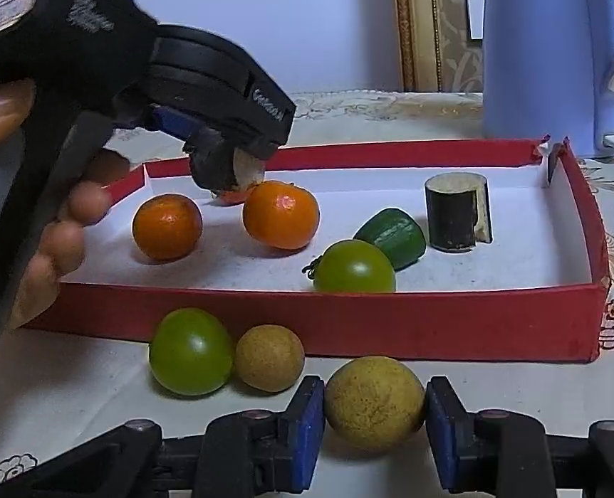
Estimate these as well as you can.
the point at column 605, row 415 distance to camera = 0.15 m
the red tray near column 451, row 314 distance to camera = 0.18 m
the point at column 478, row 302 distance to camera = 0.18 m
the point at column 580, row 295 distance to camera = 0.17 m
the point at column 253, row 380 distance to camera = 0.19 m
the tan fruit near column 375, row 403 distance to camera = 0.13 m
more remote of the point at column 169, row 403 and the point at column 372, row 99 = the point at column 372, row 99
